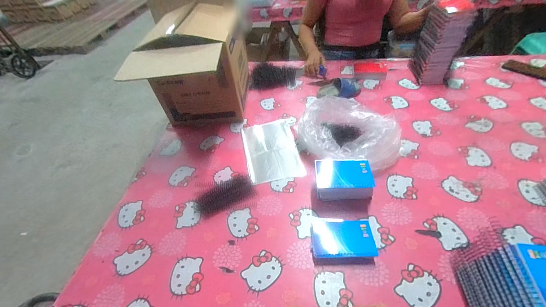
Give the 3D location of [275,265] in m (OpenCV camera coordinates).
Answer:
(0.006, 0.256, 0.539)

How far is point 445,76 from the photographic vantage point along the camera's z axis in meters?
0.962

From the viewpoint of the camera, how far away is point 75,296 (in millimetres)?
536

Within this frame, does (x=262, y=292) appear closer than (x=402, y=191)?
Yes

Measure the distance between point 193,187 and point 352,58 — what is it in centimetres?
99.5

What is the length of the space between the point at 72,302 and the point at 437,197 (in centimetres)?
91.5

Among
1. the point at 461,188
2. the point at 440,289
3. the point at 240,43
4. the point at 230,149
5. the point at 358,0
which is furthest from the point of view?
the point at 358,0

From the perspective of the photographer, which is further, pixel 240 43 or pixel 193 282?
pixel 240 43

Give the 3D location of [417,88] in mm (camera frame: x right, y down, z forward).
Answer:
(598, -268, 980)

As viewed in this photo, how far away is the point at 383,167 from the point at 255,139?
42.0 centimetres

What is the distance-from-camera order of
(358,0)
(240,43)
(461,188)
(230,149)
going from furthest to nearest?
(358,0), (240,43), (230,149), (461,188)

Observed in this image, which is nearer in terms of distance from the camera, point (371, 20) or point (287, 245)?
point (287, 245)

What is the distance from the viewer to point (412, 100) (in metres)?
0.922

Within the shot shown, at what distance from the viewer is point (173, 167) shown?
78.5cm

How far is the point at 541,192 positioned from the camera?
1.943 feet

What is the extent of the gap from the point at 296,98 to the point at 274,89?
0.126 metres

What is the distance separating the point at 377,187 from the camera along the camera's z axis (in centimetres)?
65.9

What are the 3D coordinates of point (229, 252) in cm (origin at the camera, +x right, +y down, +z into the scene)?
(-10.6, 23.8, 57.0)

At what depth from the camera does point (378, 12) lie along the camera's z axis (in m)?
1.076

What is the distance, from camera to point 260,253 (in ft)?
1.842

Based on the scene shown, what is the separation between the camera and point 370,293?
48.3 centimetres

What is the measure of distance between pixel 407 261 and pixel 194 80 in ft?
2.583

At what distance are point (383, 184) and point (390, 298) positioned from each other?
287 millimetres
